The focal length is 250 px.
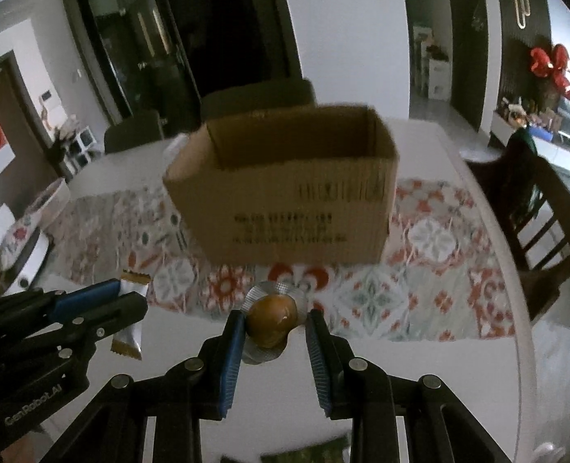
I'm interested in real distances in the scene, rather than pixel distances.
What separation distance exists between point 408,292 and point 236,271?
21.9 centimetres

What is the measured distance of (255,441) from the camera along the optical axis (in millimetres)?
177

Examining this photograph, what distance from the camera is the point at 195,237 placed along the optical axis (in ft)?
0.96

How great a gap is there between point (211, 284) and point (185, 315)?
0.176ft

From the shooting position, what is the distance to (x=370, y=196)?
0.22 m

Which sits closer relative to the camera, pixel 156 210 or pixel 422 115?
pixel 156 210

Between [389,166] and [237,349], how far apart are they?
17.7 centimetres

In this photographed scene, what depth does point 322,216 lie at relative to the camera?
244mm

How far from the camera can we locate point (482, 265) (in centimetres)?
26.1

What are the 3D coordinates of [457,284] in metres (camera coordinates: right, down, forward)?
(0.214, 0.061, 0.253)

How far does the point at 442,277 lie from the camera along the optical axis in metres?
0.27

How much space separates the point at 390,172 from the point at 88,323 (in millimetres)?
230

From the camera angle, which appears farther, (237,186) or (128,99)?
(128,99)

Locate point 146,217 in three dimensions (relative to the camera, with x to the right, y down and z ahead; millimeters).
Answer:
(-281, -32, 459)

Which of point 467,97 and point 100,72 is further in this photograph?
point 467,97

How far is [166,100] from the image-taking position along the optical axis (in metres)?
1.53

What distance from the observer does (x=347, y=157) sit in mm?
342
